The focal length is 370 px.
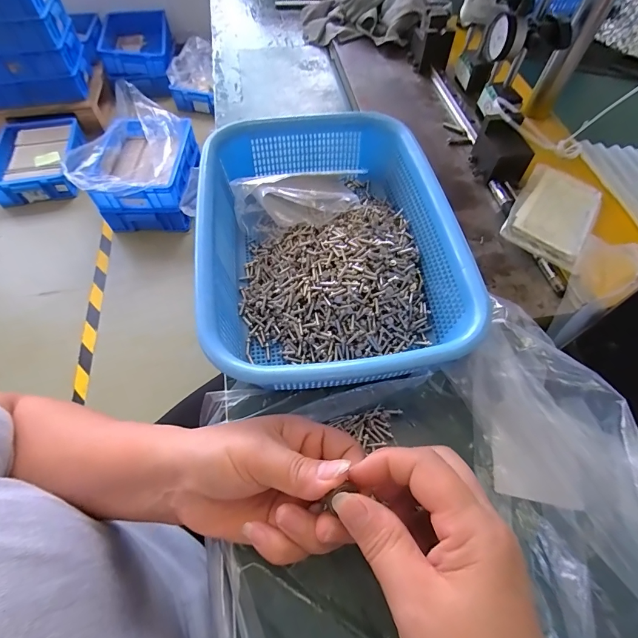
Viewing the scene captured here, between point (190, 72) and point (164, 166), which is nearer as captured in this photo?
point (164, 166)

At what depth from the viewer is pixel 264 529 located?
8.14 inches

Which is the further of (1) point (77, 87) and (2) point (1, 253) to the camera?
(1) point (77, 87)

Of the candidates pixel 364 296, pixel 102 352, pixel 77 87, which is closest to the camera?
pixel 364 296

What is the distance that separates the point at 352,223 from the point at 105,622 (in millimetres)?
329

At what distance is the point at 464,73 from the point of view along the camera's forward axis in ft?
1.66

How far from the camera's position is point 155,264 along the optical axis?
139.7cm

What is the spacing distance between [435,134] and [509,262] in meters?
0.21

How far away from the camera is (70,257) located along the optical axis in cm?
143.7

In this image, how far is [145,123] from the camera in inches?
56.20

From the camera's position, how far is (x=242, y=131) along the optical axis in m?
0.38

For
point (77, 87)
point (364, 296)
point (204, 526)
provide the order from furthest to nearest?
point (77, 87) > point (364, 296) > point (204, 526)

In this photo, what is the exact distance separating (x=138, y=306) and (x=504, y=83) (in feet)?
4.01

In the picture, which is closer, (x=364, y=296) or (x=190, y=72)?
(x=364, y=296)

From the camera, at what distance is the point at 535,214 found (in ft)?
1.18

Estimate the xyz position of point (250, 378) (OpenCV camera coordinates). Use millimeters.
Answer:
(-43, 37, 232)

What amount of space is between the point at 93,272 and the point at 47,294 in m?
0.18

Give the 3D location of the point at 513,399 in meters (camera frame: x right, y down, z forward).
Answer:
(0.147, 0.061, 0.282)

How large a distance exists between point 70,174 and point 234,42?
0.89m

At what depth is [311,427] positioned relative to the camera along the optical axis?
24.4cm

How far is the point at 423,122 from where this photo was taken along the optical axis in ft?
1.57

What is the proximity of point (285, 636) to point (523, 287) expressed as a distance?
1.051 ft

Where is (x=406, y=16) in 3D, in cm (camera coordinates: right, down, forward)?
(13.0, -45.0, 55.2)
